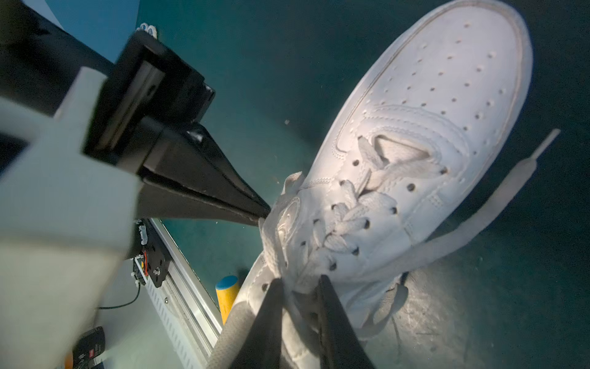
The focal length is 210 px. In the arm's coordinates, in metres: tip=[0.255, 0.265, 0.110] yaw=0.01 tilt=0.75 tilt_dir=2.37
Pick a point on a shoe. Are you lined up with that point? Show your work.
Shoe: pixel (418, 133)
Spot straight below the gripper: (294, 286)
Offset right in the image ≈ 0.049 m
Offset up in the image ≈ 0.066 m
Image right, in the arm's axes = (cos(yaw), sin(yaw)) = (cos(0.01), sin(0.01)) = (1.000, 0.010)
Image up, in the arm's axes = (-sin(yaw), cos(yaw)) = (-0.010, 1.000)
Move = offset right · image right + offset up · image up = 0.049 · (1.000, 0.010) + 0.066 · (-0.010, 1.000) = (0.048, 0.066) m
Goal = tip + move = (0.255, 0.265) + (0.048, 0.066) = (0.303, 0.331) m
Distance to move = √(0.048² + 0.066²) = 0.082 m
Lined up (within 0.02 m)? 0.082 ≥ 0.02, so no
